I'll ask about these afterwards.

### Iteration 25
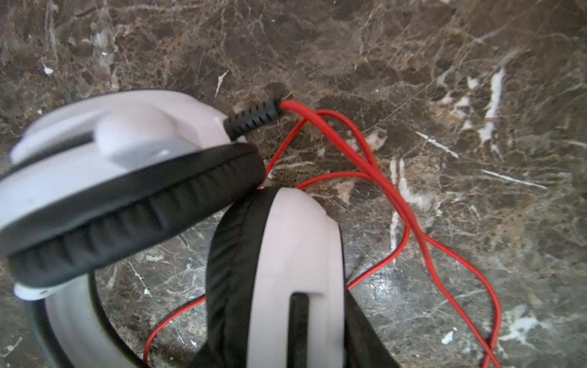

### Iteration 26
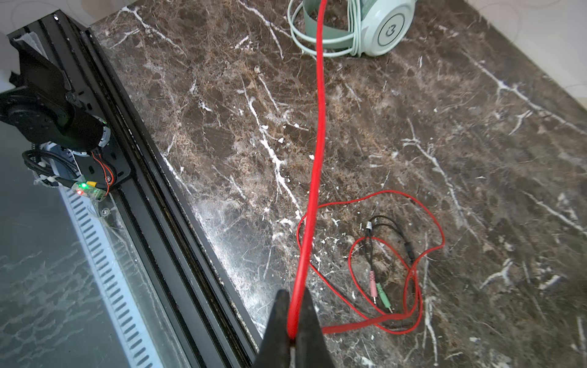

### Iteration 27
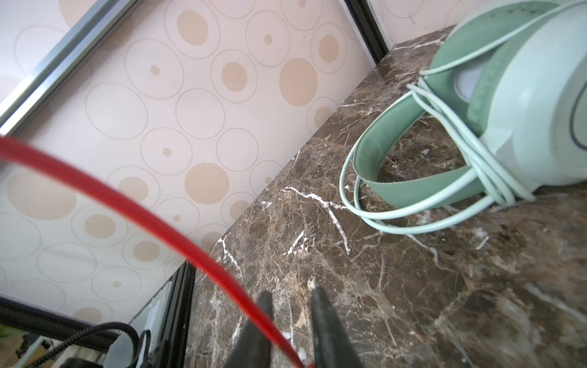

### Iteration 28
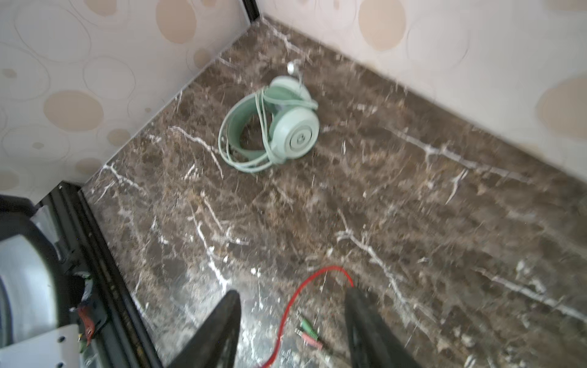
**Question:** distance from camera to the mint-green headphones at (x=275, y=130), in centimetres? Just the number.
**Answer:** 38.1

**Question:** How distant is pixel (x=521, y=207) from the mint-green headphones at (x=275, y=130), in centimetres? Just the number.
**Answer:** 43.0

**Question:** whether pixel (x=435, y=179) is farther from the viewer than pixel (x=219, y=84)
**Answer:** Nope

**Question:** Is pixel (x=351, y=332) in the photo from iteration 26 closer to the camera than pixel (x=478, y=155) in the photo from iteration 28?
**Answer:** Yep

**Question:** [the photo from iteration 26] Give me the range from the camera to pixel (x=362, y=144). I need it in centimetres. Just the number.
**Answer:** 37.4

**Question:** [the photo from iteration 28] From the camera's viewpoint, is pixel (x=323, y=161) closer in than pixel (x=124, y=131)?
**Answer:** Yep

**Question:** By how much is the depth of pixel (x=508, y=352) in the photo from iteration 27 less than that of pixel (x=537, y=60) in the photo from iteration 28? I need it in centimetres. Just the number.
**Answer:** 16.5

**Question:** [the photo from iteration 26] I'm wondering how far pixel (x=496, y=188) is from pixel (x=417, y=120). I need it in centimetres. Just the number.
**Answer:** 17.0

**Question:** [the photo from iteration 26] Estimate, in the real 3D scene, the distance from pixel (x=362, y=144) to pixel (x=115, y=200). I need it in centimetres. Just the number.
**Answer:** 43.4

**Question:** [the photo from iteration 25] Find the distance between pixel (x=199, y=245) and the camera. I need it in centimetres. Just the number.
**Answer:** 16.4

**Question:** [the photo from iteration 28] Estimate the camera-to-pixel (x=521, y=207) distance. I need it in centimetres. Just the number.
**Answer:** 33.9

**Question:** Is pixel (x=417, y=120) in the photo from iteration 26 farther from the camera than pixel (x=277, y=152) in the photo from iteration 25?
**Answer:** Yep

